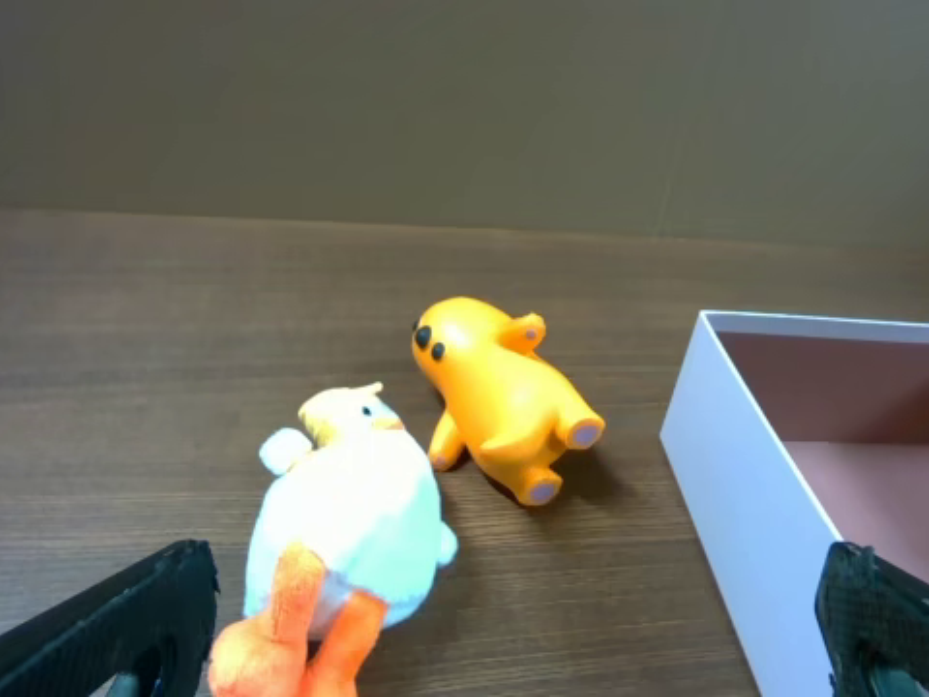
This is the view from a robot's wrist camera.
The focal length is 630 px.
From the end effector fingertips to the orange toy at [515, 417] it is 0.212 m.
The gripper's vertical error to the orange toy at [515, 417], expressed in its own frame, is 0.092 m down.
